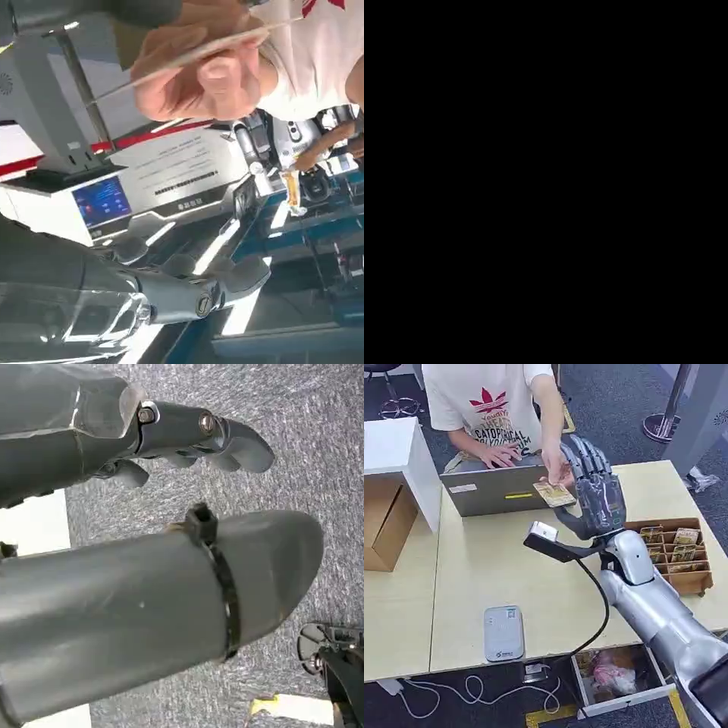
depth from camera for point (313, 189)
Use feet.
Looking through the camera, point (313, 189) is about 6.4 ft away.
Find the distance between point (334, 120) and the camera. Use feet.
In camera coordinates, point (334, 120) has a depth of 6.0 ft.
Point (291, 138) is how far from point (304, 200) in feet?
The 3D distance between point (304, 200) and point (291, 138) comes to 1.3 ft.
i need the depth for point (319, 179)
Use feet.
Relative to the camera, point (319, 179) sits at a depth of 6.3 ft.
distance from point (313, 189) to point (334, 120) in feet?
distance from point (313, 189) to point (334, 120) is roughly 1.4 ft
Report the depth value at point (318, 128). Use feet.
From where the picture was taken, point (318, 128) is about 6.0 ft away.
Point (291, 138) — depth in feet?
The estimated depth of point (291, 138) from the camera is 6.0 ft.
the depth at point (304, 200) in feet?
The distance between the lens and point (304, 200) is 6.5 ft.
